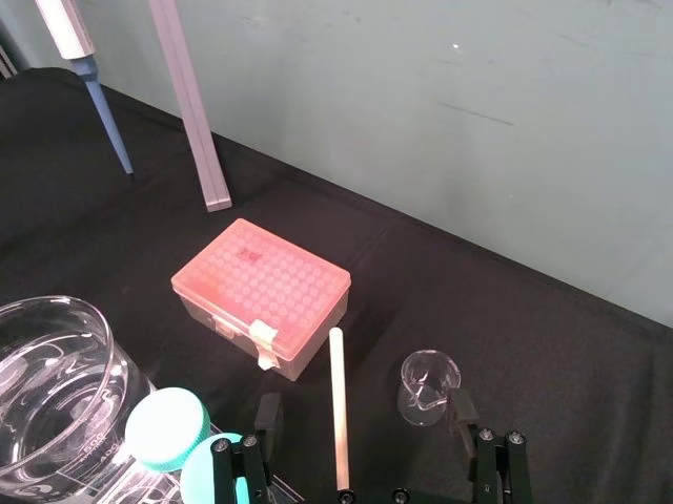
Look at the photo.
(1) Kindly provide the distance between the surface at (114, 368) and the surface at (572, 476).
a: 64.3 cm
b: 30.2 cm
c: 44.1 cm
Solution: b
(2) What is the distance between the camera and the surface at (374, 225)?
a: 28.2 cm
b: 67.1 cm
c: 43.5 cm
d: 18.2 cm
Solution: c
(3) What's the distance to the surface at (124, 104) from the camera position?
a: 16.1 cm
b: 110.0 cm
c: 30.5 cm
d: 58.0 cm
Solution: d
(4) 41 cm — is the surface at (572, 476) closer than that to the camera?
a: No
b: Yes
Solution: b
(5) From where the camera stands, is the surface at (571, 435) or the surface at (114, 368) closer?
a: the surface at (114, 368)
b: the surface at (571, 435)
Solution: a
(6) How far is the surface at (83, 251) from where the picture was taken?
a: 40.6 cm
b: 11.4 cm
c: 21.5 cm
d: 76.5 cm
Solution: a
